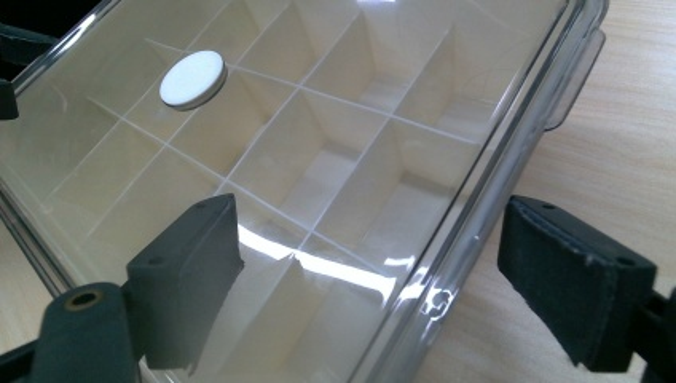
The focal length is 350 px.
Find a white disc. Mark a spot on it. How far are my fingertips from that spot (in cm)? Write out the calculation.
Where the fingertips would meet: pixel (364, 211), depth ≈ 11.2 cm
White disc: pixel (192, 77), depth ≈ 16.4 cm
Ahead = object depth - fingertip depth = 16.4 - 11.2 = 5.2 cm
Right of the fingertips ≈ -7.8 cm
Down from the fingertips ≈ -6.1 cm
Straight-line distance = sqrt(ahead^2 + right^2 + down^2) = sqrt(5.2^2 + (-7.8)^2 + (-6.1)^2) = 11.2 cm
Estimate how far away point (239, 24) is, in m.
0.27
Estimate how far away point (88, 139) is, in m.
0.25
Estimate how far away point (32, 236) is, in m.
0.14
